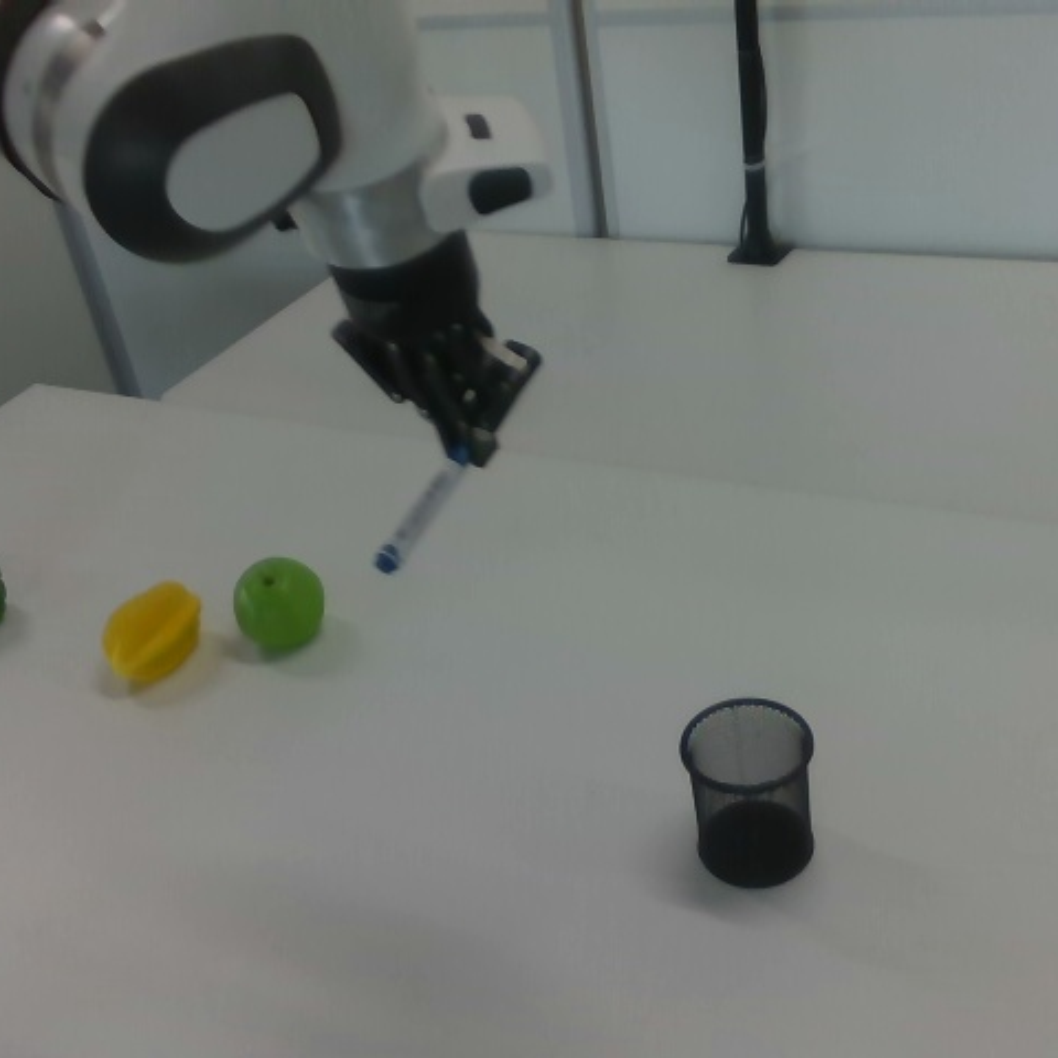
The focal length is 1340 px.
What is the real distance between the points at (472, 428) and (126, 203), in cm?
28.5
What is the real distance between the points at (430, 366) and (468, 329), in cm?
3.6
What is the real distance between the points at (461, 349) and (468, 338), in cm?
1.0
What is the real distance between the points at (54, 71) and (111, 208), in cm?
6.3
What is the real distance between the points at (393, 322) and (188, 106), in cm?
18.3
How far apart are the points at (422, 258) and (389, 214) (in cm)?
4.2
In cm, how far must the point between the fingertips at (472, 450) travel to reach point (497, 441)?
2.4
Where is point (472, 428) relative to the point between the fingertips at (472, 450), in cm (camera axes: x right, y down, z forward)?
0.3, -1.1, -3.4
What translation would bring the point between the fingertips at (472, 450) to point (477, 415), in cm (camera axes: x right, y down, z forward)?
0.6, -1.8, -4.8
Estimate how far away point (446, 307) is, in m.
0.695
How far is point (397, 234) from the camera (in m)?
0.644
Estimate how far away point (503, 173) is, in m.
0.648
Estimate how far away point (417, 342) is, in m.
0.740
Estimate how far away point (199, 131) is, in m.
0.532
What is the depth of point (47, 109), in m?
0.549
